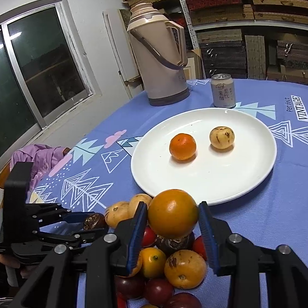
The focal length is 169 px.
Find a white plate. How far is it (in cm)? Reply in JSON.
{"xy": [175, 182], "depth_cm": 27.3}
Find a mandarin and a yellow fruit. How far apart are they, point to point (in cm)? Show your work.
Mandarin: pixel (182, 146), depth ≈ 28.1 cm
Yellow fruit: pixel (221, 137), depth ≈ 27.3 cm
Gap across the image ≈ 6.8 cm
Depth gap = 28.1 - 27.3 = 0.8 cm
Total distance = √(gap across the image² + depth gap²) = √(6.8² + 0.8²) = 6.8 cm
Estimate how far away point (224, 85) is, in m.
0.387
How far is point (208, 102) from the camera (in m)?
0.490
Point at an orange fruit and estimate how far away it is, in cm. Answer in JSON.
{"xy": [172, 213], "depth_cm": 10.9}
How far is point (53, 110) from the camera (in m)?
1.112
